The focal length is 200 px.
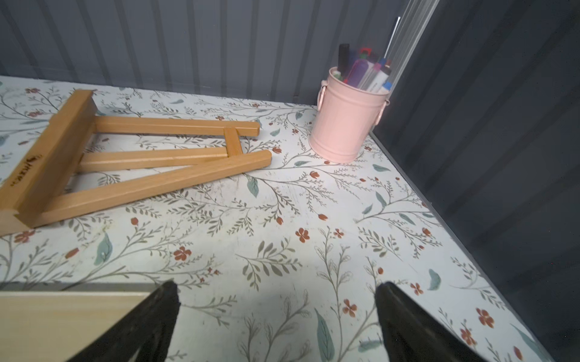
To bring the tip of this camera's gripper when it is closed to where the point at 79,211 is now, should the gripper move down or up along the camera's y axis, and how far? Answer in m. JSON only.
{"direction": "up", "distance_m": 0.020}

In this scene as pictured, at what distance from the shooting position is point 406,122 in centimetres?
43.4

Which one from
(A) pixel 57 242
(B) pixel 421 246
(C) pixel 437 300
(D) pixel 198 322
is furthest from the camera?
(B) pixel 421 246

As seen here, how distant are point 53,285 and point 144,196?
9.0 centimetres

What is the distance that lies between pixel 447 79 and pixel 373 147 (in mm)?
158

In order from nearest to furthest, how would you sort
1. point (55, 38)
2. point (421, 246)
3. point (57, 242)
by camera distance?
point (57, 242), point (421, 246), point (55, 38)

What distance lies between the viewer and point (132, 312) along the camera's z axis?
0.253 ft

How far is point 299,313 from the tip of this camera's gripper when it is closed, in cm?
10.6

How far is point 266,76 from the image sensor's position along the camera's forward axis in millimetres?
442

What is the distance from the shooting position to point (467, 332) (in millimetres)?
196

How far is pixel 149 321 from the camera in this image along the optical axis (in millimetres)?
79

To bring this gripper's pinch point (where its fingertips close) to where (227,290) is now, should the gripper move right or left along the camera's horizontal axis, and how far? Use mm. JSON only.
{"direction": "left", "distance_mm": 49}

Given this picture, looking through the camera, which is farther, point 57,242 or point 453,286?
point 453,286

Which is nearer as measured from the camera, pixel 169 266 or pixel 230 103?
pixel 169 266

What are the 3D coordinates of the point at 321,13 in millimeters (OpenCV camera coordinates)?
(78, -290, 382)

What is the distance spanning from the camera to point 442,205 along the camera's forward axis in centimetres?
35.6

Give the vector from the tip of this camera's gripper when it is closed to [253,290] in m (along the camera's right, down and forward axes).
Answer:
(-0.026, 0.046, 0.090)

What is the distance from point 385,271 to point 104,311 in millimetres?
260

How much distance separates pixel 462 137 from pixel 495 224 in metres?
0.130

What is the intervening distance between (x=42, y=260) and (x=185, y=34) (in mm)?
375

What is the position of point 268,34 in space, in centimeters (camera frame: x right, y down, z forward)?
(-2.4, -25.9, 39.3)

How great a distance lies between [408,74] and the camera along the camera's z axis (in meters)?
0.427

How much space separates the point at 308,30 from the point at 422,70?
0.775 feet

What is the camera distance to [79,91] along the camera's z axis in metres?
0.259

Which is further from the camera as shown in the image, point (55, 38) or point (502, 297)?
point (55, 38)

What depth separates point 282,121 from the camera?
0.407 m

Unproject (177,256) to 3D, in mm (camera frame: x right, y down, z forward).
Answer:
(-99, 70, 195)
